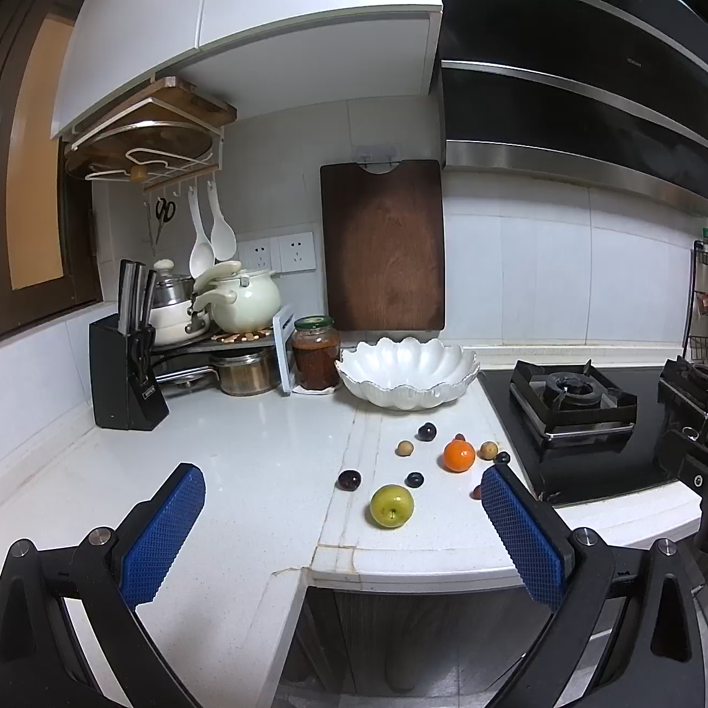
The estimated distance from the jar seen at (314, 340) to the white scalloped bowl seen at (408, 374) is 22.3cm.
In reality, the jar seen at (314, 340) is 9.4cm wide.
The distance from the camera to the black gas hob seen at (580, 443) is 42.0cm.
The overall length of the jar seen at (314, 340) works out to 15.4cm.
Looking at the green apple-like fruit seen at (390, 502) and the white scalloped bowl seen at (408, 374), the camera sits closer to the green apple-like fruit.
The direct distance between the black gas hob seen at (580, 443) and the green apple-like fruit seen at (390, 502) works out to 33.7cm.
